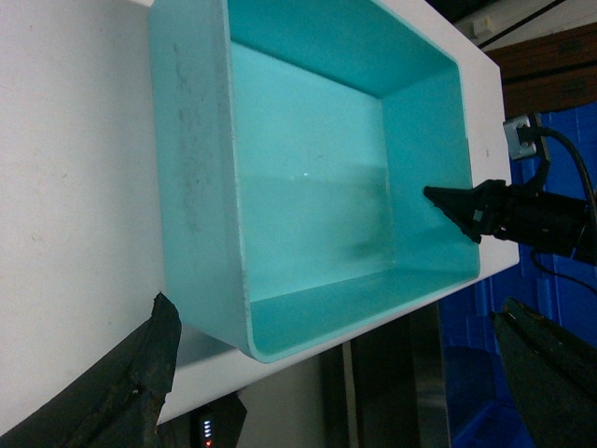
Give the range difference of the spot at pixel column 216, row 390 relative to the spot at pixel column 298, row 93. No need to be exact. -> approx. -85 millimeters
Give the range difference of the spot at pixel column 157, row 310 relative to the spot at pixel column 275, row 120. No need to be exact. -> approx. -243 millimeters
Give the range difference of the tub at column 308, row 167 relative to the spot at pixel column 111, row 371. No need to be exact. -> approx. 287 millimeters
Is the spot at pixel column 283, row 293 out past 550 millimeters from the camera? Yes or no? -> no
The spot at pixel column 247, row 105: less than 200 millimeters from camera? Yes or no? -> no
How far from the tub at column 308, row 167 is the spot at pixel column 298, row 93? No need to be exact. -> approx. 70 millimeters
